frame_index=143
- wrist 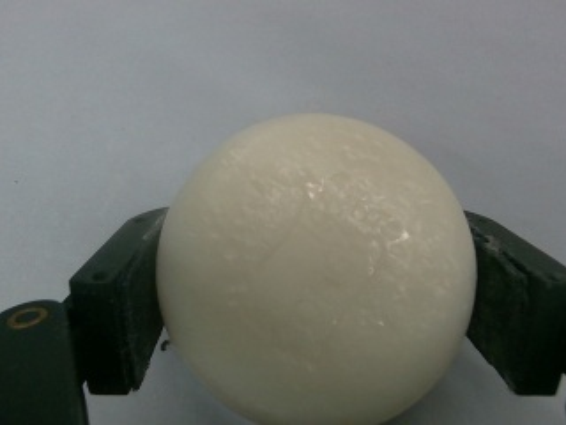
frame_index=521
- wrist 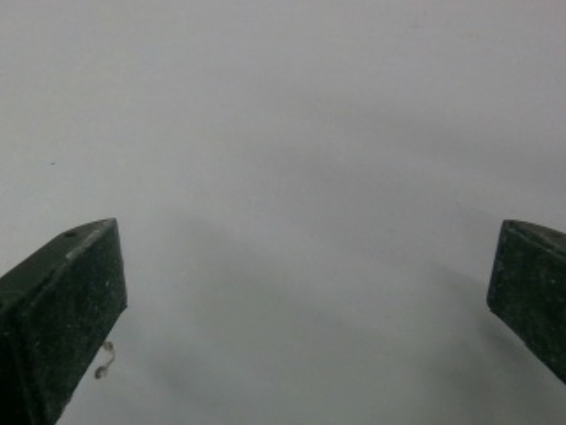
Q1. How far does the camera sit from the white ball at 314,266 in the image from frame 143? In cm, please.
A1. 6.8 cm

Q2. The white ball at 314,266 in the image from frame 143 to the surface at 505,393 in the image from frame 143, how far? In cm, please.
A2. 6.8 cm

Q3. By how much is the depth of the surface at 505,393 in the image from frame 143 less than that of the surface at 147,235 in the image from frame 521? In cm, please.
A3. 2.4 cm

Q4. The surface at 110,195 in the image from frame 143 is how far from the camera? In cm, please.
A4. 11.0 cm

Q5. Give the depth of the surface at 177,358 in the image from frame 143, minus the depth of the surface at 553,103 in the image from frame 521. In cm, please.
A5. -2.6 cm

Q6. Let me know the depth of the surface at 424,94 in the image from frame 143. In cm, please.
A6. 11.3 cm

